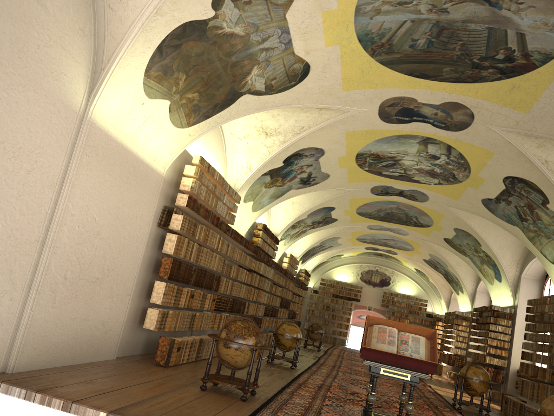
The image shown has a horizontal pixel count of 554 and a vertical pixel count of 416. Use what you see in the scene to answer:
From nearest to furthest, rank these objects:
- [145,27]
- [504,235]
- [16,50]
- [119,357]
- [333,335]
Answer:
[16,50] → [145,27] → [119,357] → [504,235] → [333,335]

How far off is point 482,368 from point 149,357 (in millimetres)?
9750

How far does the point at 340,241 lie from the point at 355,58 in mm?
22593

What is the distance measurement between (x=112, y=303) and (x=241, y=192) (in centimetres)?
679

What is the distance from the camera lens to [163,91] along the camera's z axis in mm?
9006

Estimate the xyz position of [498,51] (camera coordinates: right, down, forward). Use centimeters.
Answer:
(430, -322, 933)

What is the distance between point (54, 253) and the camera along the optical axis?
24.6ft

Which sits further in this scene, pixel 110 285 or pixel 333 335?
pixel 333 335

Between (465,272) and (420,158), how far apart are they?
47.7 feet

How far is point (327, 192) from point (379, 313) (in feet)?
66.9

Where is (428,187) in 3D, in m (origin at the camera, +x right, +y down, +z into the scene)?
(5.84, -1.15, 18.47)

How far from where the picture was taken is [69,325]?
823cm

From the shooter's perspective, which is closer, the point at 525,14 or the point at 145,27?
the point at 145,27

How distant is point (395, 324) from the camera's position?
8.66m

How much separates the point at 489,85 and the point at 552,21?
250 centimetres

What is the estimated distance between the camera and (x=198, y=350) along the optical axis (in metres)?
12.2

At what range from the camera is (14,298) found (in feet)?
22.8

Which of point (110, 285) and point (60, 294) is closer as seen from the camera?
point (60, 294)

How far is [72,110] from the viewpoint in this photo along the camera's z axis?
7449 mm

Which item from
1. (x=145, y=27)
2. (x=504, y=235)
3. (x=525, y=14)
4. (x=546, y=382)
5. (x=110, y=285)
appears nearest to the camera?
(x=145, y=27)

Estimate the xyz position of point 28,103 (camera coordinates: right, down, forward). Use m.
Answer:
(-3.38, -1.55, 6.54)

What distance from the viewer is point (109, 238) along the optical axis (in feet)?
29.5

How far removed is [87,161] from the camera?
791 centimetres
